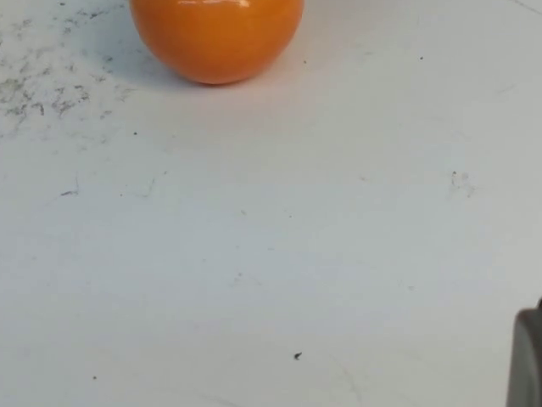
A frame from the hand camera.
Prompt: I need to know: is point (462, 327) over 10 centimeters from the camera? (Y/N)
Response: Y

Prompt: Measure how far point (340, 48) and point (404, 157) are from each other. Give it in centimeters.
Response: ~8.8 centimeters

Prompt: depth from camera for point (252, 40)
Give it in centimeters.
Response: Depth: 34.3 centimeters.

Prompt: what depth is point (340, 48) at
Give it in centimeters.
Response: I'd say 39.1 centimeters.

